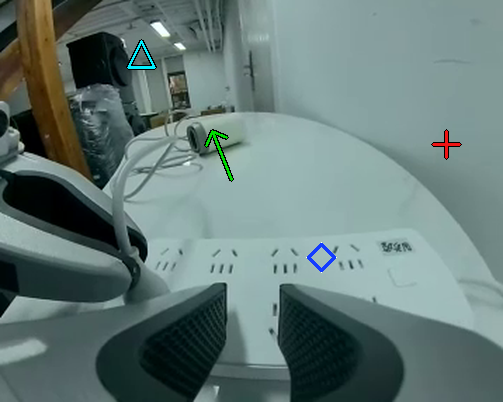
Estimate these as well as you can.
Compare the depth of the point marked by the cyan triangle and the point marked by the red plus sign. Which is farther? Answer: The point marked by the cyan triangle
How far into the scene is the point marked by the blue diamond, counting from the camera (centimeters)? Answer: 14.0 cm
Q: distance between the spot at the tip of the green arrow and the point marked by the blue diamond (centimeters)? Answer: 34.2 cm
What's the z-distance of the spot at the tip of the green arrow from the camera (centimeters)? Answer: 40.4 cm
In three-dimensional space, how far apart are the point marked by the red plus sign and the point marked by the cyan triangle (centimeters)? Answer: 486.4 cm
